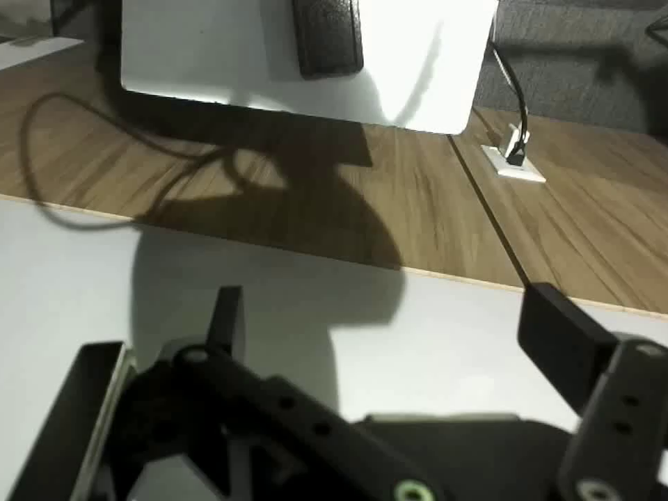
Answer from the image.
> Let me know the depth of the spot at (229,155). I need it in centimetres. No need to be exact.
81 cm
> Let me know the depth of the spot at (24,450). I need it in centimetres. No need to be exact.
32 cm
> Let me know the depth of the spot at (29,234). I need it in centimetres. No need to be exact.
52 cm
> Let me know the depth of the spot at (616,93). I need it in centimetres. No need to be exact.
134 cm
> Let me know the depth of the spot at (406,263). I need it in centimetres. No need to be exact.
61 cm
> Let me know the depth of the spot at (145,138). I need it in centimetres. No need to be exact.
81 cm
